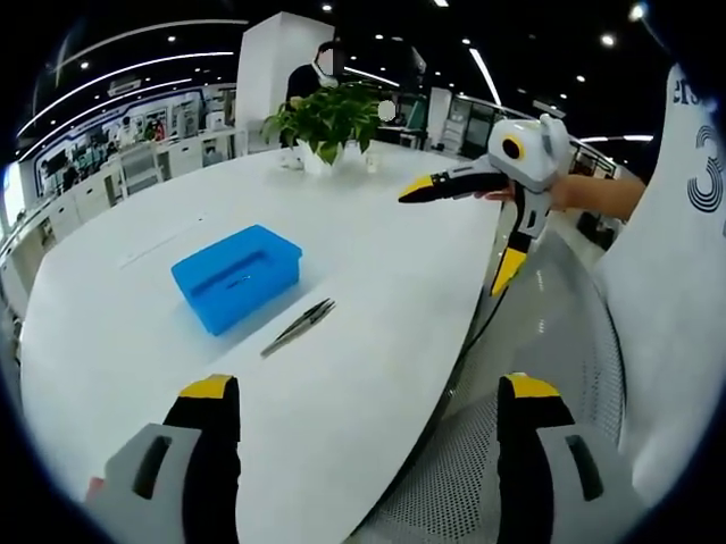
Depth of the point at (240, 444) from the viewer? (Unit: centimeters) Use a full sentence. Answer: The point at (240, 444) appears at a camera distance of 15.8cm.
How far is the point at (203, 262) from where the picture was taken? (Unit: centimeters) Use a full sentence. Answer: The z-distance from the camera to the point at (203, 262) is 30.4cm.
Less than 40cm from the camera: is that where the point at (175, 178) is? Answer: nope
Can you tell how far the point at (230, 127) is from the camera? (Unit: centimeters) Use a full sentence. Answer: Measured from the camera, the point at (230, 127) is 260.3cm away.
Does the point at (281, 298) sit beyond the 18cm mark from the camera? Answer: yep
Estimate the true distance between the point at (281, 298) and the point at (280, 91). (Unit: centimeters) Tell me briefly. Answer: Straight-line distance, the point at (281, 298) to the point at (280, 91): 320.5cm.
